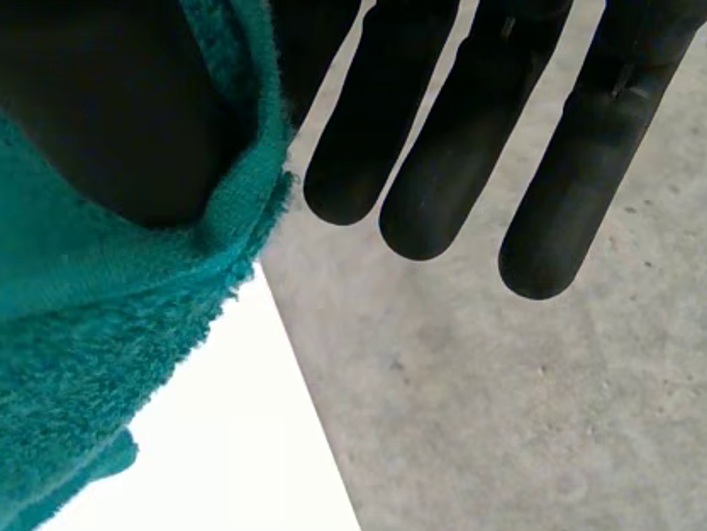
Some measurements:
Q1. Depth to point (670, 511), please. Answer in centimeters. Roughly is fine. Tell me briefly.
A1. The distance from the camera to point (670, 511) is 62 cm.

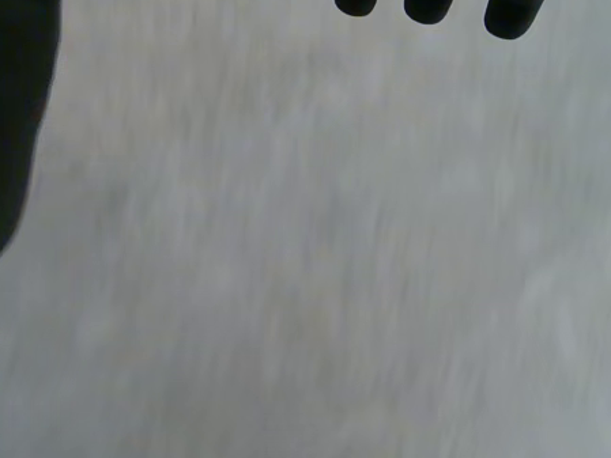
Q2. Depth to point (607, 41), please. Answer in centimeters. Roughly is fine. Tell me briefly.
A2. The distance from the camera to point (607, 41) is 76 cm.

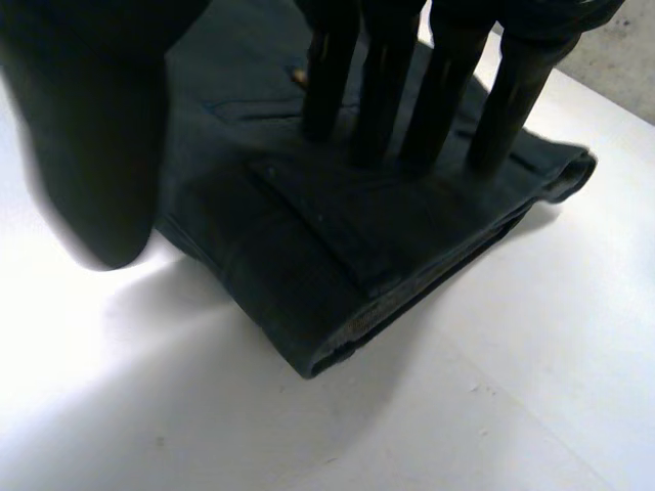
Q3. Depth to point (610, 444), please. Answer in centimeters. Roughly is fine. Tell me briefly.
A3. The distance from the camera to point (610, 444) is 15 cm.

